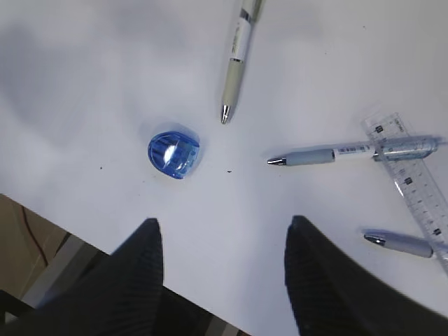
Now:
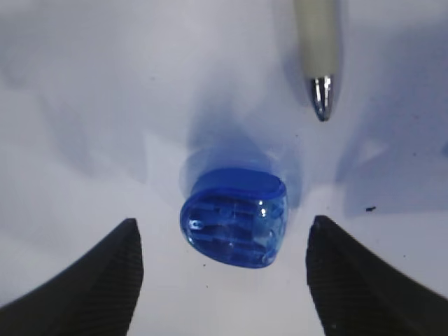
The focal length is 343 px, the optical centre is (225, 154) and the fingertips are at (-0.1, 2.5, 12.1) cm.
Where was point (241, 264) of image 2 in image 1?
[168, 172]
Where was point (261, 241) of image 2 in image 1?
[181, 164]
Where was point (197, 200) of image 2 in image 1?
[161, 136]
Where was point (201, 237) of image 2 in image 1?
[155, 155]
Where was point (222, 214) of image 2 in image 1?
[169, 147]
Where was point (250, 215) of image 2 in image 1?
[181, 151]
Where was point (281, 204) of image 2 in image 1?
[195, 150]
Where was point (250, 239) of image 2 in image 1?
[176, 163]
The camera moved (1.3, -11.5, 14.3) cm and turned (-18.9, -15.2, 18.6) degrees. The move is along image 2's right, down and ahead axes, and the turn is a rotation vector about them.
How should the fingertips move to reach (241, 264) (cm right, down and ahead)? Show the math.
Same point in image 1: (168, 172)
Lens distortion: small
Without the rotation = (168, 172) rotated by (18.9, 15.2, -18.6) degrees = (249, 61)
Parallax in y = 61 − 264 = -203 px
Pixels from centre = 61 − 154 = -93 px
Depth = (focal length × move down − pixels from centre × move ahead) ÷ parallax = (343 × (-11.5) − (-93) × 14.3) ÷ (-203) = (-3944.5 − (-1329.9)) ÷ (-203) = -2614.6 ÷ (-203) = 12.9 cm
Right of the camera = (x − centre x) × depth ÷ focal length = (241 − 225) × 12.9 ÷ 343 = 0.6 cm
Down from the camera = (y − centre y) × depth ÷ focal length = (264 − 154) × 12.9 ÷ 343 = 4.1 cm
From the fingertips = (right, down, depth) − fingertips = (0.6, 4.1, 12.9) − (-0.1, 2.5, 12.1) = (0.7, 1.6, 0.8) cm
Between the fingers? maybe
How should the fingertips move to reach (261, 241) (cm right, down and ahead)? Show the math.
Same point in image 1: (181, 164)
Lens distortion: small
Without the rotation = (181, 164) rotated by (18.9, 15.2, -18.6) degrees = (258, 48)
Parallax in y = 48 − 241 = -193 px
Pixels from centre = 48 − 154 = -106 px
Depth = (focal length × move down − pixels from centre × move ahead) ÷ parallax = (343 × (-11.5) − (-106) × 14.3) ÷ (-193) = (-3944.5 − (-1515.8)) ÷ (-193) = -2428.7 ÷ (-193) = 12.6 cm
Right of the camera = (x − centre x) × depth ÷ focal length = (261 − 225) × 12.6 ÷ 343 = 1.3 cm
Down from the camera = (y − centre y) × depth ÷ focal length = (241 − 154) × 12.6 ÷ 343 = 3.2 cm
From the fingertips = (right, down, depth) − fingertips = (1.3, 3.2, 12.6) − (-0.1, 2.5, 12.1) = (1.4, 0.7, 0.5) cm
Between the fingers? yes
